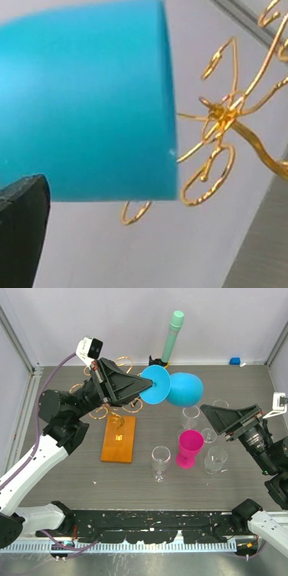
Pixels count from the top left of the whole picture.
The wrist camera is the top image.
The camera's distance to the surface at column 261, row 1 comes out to 39.8 in.
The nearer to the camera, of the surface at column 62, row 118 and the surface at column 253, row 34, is the surface at column 62, row 118.
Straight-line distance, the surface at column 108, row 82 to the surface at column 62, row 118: 0.8 in.
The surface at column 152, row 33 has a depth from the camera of 7.6 in.
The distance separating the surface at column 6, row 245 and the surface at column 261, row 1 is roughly 38.3 in.
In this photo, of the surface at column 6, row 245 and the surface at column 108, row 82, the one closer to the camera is the surface at column 6, row 245.
